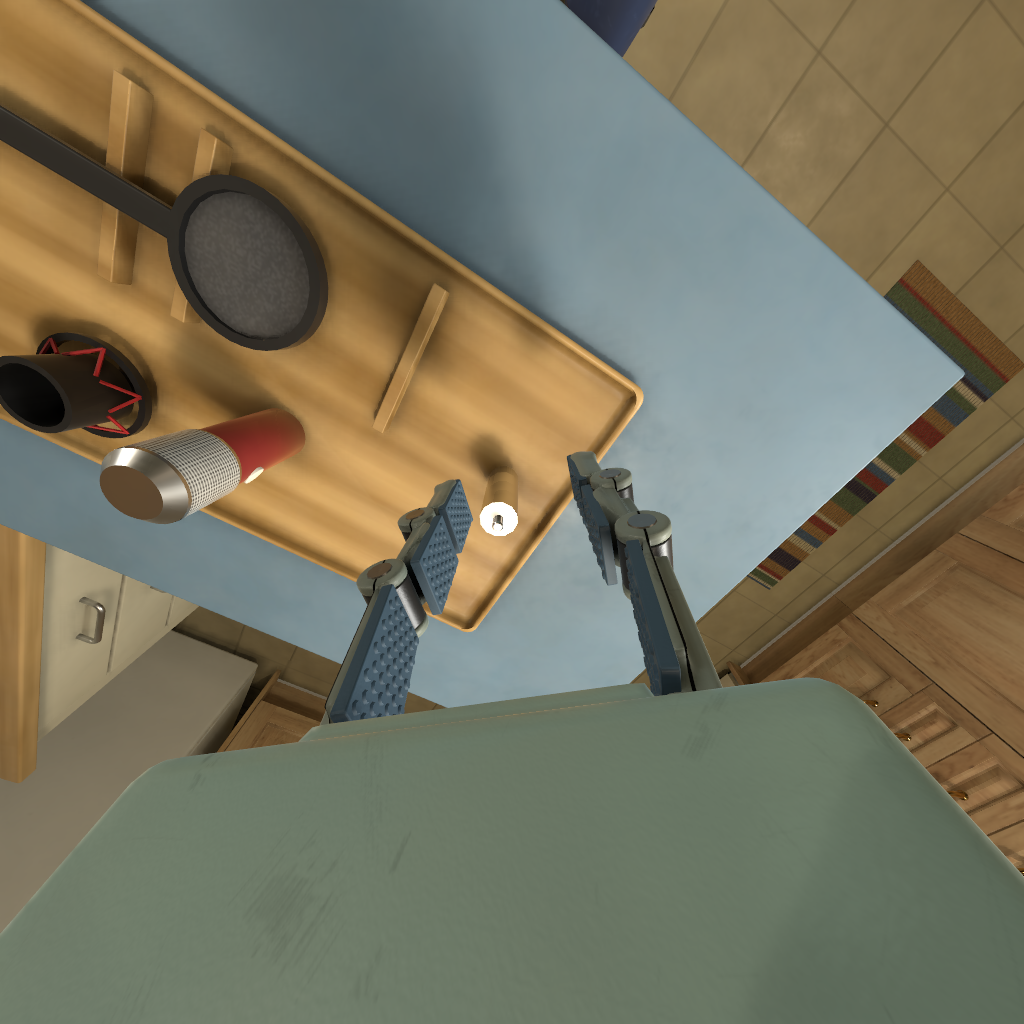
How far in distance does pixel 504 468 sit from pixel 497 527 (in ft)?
0.29

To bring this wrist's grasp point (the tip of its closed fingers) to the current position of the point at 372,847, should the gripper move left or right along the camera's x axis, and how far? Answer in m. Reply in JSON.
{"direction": "left", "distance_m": 0.016}

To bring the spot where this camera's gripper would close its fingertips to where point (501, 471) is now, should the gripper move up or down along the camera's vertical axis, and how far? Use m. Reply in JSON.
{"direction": "up", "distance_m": 0.033}

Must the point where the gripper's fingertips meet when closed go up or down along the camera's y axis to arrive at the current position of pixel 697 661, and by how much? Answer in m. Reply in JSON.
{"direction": "down", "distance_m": 0.032}

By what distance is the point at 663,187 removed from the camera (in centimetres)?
25.1

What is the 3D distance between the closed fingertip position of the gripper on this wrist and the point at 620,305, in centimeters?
20.8

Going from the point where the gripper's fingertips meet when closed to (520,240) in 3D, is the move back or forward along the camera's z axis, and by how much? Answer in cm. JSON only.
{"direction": "forward", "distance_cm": 9.5}

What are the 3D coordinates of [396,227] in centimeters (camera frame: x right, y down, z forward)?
(-7.8, -19.2, 24.8)

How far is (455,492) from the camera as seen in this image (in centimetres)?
17.5

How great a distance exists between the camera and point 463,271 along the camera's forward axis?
0.26m

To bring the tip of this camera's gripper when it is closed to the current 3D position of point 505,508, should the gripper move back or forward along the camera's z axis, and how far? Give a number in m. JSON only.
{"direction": "forward", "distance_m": 0.093}

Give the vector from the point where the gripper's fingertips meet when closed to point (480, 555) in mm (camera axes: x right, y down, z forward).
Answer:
(-35, 47, 206)

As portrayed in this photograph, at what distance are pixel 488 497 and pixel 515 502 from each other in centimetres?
2.1

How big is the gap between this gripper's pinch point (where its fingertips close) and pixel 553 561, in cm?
22.4

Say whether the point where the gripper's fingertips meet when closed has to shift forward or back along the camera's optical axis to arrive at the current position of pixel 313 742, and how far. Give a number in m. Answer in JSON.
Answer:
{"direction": "back", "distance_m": 0.121}

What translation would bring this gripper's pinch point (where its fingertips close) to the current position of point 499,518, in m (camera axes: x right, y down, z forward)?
(-0.011, 0.007, 0.091)

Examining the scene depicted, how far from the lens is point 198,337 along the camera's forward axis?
0.963 ft

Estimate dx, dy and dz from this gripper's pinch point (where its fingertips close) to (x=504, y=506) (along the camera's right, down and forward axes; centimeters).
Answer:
(-0.8, -0.1, 9.3)

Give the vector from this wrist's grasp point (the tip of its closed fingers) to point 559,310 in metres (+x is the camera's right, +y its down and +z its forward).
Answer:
(0.034, -0.153, 0.114)

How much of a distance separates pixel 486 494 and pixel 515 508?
3.1cm
